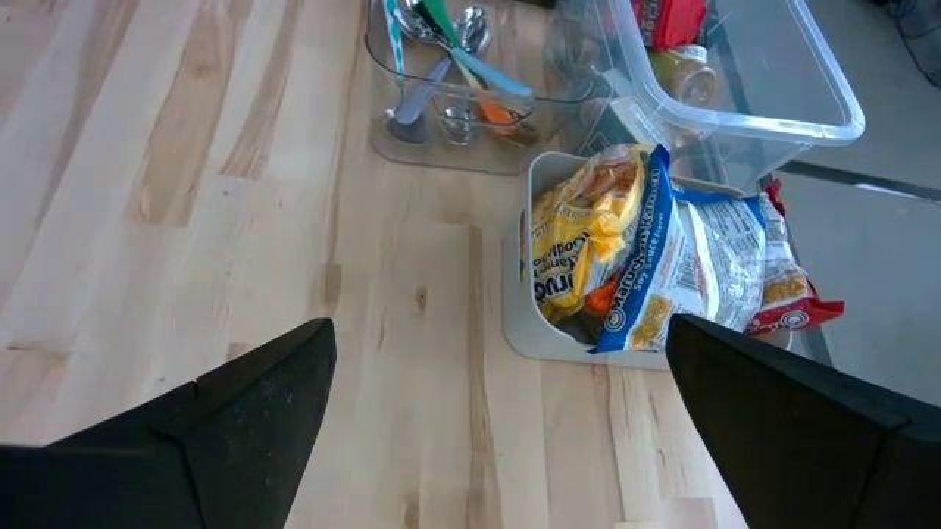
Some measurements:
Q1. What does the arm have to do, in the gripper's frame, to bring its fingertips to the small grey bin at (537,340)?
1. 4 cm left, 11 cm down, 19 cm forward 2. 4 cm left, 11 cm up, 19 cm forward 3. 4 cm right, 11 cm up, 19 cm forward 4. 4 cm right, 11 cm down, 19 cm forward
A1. 4

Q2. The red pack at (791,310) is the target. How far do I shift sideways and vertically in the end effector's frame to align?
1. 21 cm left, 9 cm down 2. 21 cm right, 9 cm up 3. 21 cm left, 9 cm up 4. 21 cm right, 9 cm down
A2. 4

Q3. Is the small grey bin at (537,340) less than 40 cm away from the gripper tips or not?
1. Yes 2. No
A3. 1

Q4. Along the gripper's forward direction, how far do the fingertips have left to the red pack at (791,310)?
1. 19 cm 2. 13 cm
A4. 1

